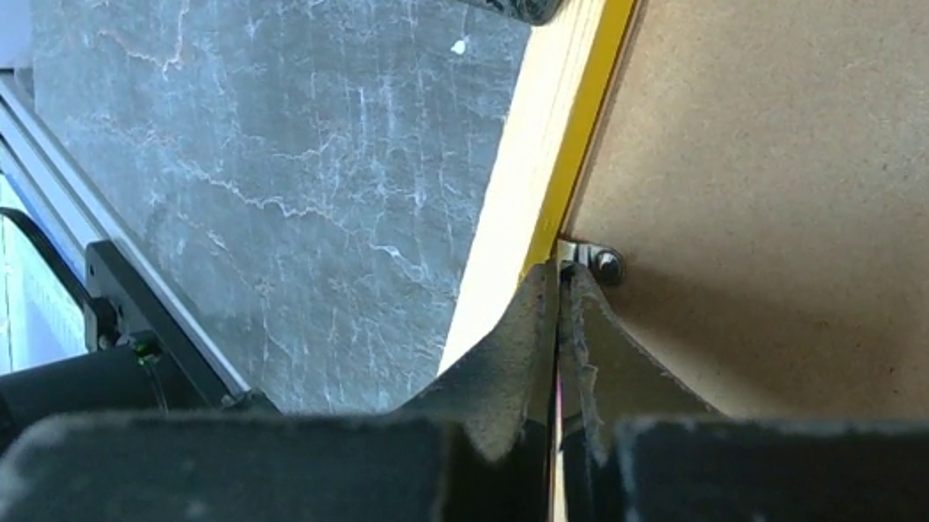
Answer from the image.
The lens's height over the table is 11 cm.
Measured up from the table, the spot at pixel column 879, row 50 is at 0 cm.
